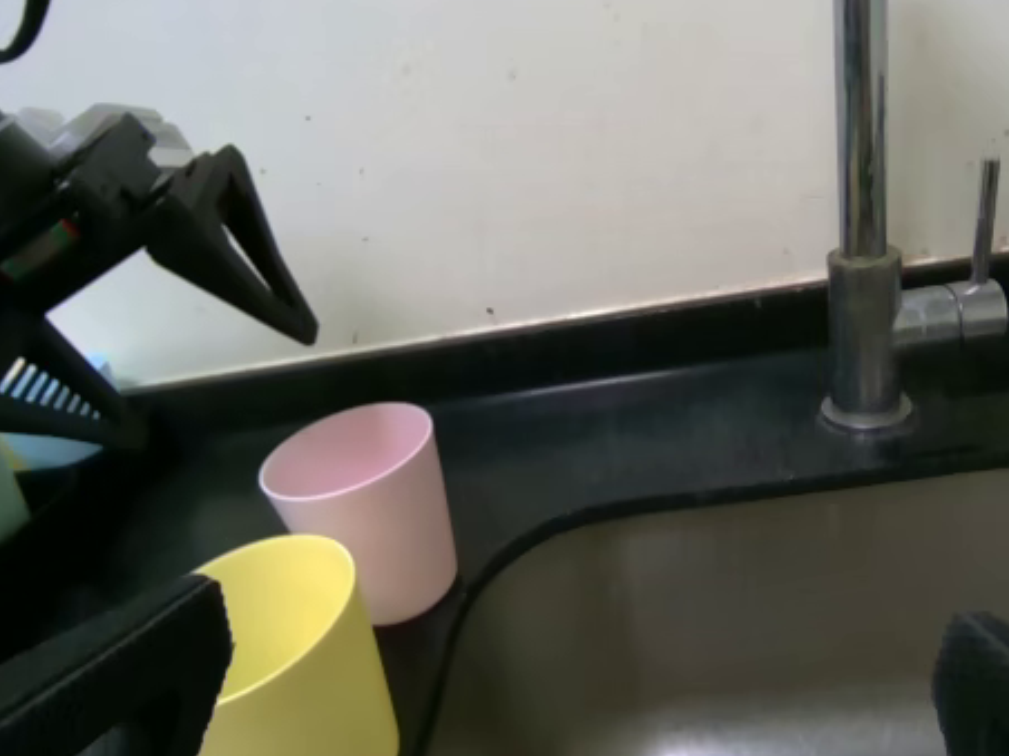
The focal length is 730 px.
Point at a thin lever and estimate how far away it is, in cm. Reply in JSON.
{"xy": [983, 217], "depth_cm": 37.8}
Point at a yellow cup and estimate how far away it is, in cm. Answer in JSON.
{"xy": [304, 716], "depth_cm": 22.3}
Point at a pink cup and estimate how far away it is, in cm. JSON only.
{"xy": [369, 500], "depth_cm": 30.7}
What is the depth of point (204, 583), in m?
0.09
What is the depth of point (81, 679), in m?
0.07
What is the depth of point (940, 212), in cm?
48.1
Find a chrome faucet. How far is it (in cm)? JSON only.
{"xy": [885, 322], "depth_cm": 39.2}
